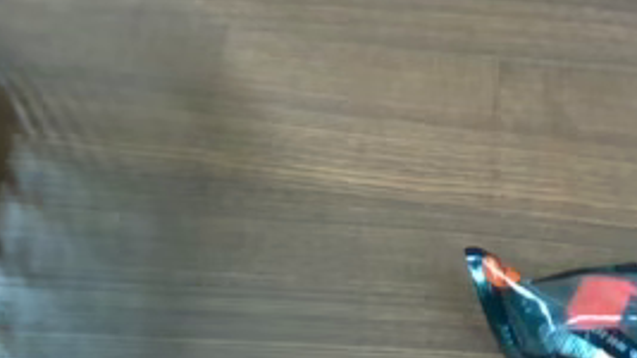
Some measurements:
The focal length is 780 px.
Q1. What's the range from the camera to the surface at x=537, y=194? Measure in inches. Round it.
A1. 17 in

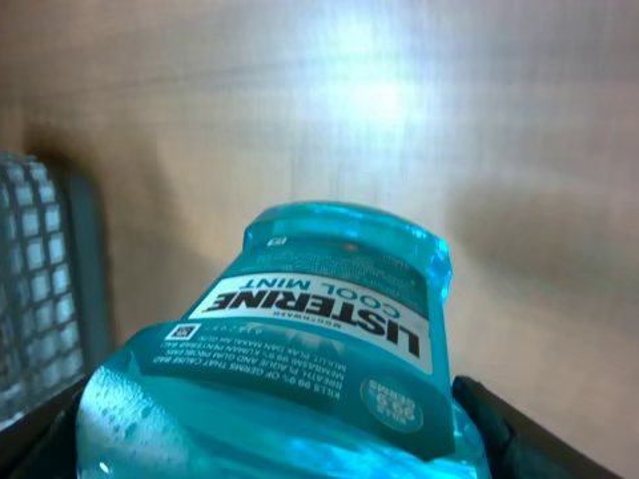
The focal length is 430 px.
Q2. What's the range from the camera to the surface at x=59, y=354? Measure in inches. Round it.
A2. 18 in

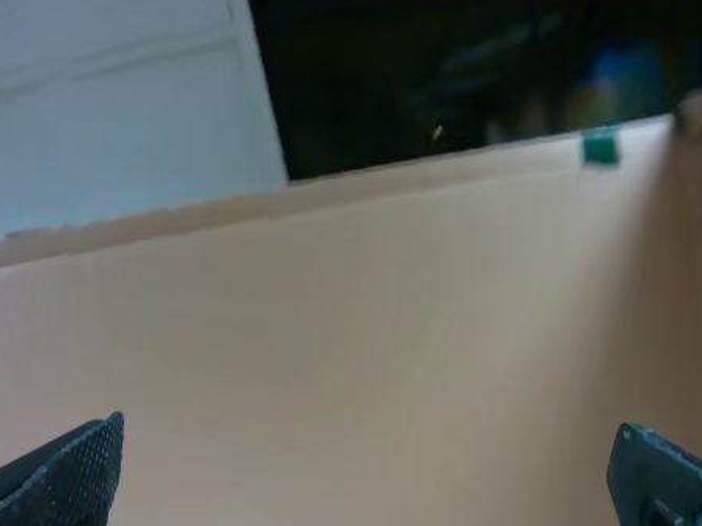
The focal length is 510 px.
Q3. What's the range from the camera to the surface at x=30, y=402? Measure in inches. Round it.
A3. 23 in

